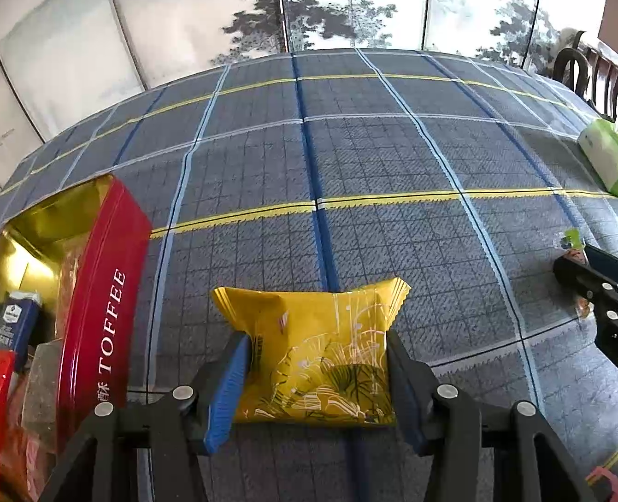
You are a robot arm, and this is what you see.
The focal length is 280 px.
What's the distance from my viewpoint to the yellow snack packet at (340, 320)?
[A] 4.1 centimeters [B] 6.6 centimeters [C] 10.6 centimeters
C
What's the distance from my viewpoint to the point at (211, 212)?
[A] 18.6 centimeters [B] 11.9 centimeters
A
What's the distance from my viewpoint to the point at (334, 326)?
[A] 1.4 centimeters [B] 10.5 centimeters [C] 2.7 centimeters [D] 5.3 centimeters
B
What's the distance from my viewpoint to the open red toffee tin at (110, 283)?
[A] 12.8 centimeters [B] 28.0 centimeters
A
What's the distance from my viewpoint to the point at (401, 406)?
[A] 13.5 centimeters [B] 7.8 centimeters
B
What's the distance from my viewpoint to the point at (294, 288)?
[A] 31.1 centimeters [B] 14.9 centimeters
B
